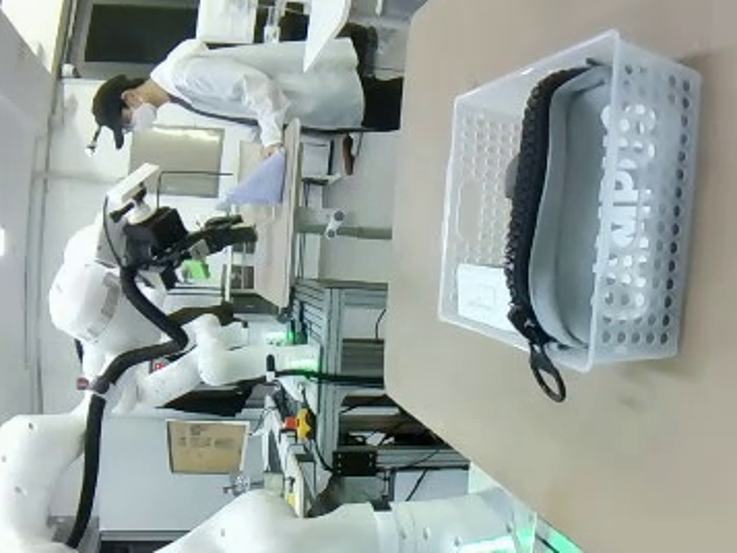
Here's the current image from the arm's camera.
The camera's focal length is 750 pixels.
the spot at pixel [595, 504] z distance from camera (inches): 21.3
lens-to-basket at pixel [647, 211] distance (inches): 17.2
estimated depth of the spot at pixel [426, 38] (inches): 41.9
the spot at pixel [380, 298] vs the spot at pixel [54, 116] nearer: spot at pixel [380, 298]
excess range of the spot at pixel [327, 180] relative to the spot at pixel [455, 298] (inches): 192.0
the spot at pixel [50, 516] depth (inches): 36.6
